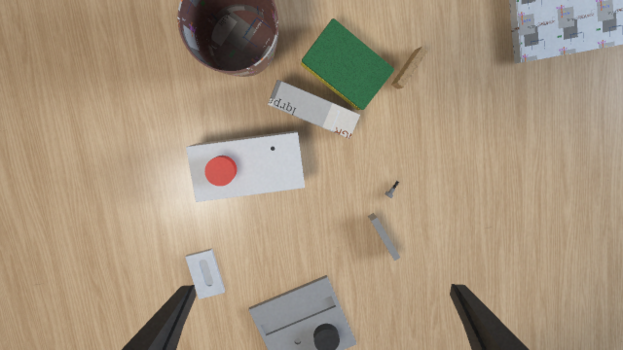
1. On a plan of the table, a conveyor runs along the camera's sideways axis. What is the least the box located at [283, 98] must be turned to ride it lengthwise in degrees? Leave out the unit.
23
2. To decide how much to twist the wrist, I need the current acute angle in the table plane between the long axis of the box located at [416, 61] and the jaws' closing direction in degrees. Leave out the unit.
55
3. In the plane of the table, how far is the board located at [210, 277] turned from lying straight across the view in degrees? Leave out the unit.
76
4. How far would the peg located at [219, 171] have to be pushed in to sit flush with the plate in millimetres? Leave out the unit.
19
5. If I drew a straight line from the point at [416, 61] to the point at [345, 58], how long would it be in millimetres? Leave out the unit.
89
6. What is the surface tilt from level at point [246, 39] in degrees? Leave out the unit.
0
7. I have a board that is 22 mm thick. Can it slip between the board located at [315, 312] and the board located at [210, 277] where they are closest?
Yes
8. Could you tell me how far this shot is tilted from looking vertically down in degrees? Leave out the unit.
10
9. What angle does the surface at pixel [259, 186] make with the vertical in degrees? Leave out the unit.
90
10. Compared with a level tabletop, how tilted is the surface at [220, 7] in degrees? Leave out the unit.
86
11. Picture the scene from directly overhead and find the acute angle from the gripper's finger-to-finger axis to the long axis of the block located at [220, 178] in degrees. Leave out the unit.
6
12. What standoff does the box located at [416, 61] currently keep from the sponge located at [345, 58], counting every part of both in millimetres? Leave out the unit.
12
